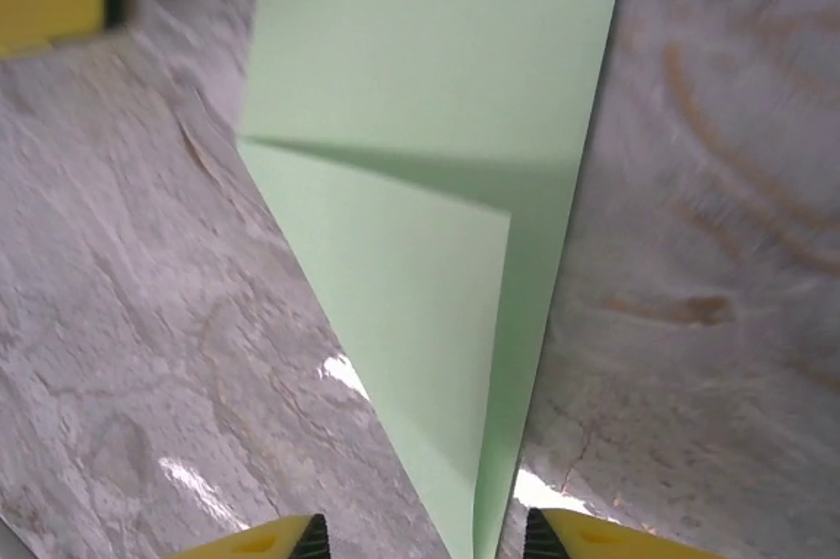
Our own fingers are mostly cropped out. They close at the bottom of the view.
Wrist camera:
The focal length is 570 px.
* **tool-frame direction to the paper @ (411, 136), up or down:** up
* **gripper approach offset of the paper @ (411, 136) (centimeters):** 7
